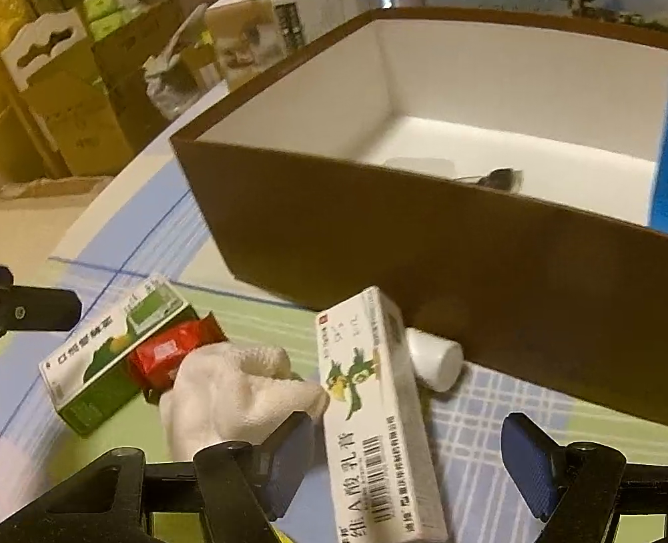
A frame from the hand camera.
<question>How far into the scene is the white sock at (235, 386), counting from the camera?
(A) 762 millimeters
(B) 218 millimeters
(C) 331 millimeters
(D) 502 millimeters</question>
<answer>(B)</answer>
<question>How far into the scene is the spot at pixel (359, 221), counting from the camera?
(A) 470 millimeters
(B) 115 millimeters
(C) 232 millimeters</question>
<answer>(C)</answer>
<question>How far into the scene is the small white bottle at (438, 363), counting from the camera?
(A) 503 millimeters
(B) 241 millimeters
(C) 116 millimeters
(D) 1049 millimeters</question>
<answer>(B)</answer>
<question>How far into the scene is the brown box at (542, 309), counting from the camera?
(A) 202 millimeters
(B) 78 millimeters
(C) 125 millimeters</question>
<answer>(A)</answer>
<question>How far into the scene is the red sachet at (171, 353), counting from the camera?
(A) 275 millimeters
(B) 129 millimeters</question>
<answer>(A)</answer>
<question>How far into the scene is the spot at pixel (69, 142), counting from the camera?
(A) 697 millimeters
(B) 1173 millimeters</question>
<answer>(B)</answer>
